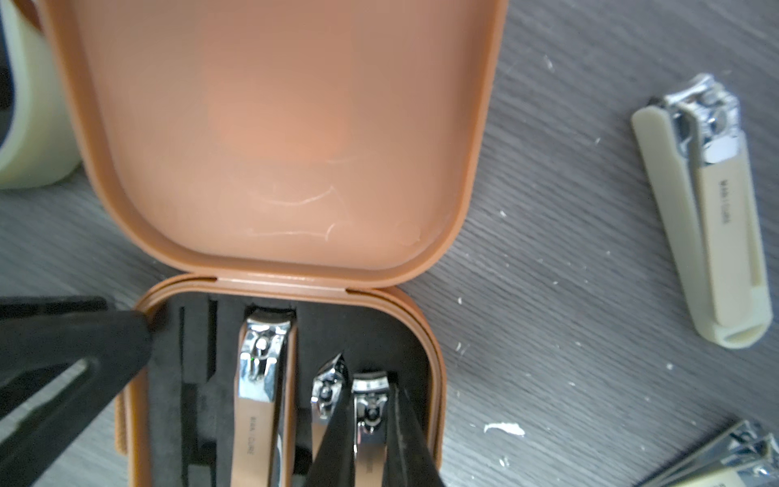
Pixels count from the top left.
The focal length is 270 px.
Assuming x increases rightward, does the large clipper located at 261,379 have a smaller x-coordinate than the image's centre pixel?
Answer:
yes
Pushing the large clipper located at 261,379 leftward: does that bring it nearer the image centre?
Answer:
no
